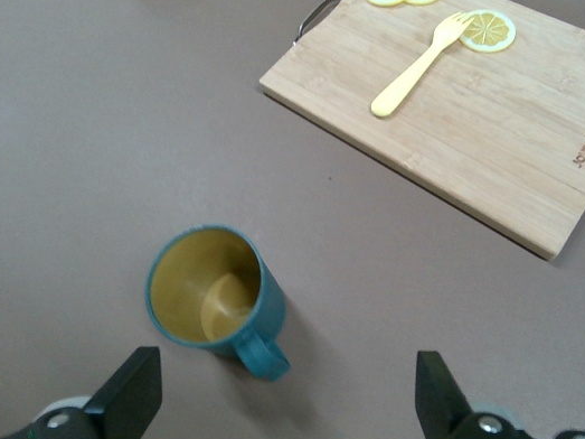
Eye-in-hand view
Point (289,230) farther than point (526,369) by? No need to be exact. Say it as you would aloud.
eighty millimetres
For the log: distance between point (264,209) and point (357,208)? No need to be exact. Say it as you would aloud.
eighty-seven millimetres
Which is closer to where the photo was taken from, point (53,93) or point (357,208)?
point (357,208)
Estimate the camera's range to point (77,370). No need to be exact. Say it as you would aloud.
three hundred seventy-nine millimetres
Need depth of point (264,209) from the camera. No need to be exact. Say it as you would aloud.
four hundred thirteen millimetres
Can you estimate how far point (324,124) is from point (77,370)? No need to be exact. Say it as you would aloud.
three hundred twelve millimetres
